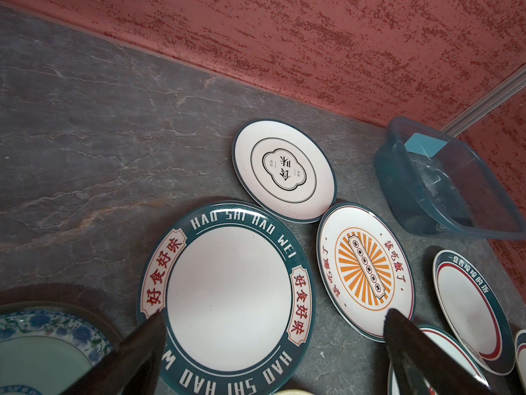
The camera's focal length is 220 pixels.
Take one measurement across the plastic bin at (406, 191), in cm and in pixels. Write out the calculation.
Physical size ≈ 36.5 cm
Opposite edges: (375, 162), (525, 222)
Size in pixels = √((525 - 375)² + (222 - 162)²) = 162 px
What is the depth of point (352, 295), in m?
0.299
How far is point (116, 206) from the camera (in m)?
0.231
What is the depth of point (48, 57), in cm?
27.9
